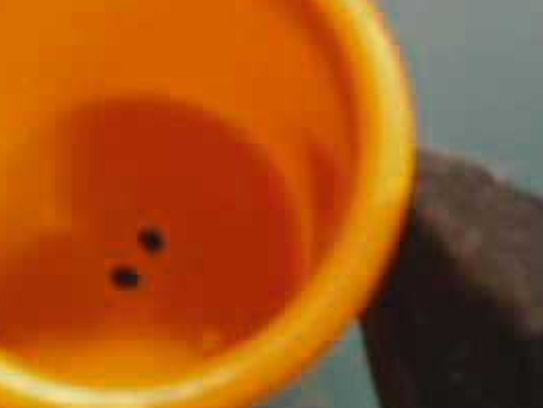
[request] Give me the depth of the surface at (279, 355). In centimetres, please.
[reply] 11.3
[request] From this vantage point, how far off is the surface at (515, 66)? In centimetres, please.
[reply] 20.0
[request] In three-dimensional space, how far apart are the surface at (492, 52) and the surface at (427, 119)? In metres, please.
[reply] 0.015
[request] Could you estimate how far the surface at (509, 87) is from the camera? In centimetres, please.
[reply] 19.9
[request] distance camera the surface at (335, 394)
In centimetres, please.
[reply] 18.4
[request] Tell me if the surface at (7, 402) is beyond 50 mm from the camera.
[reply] Yep.
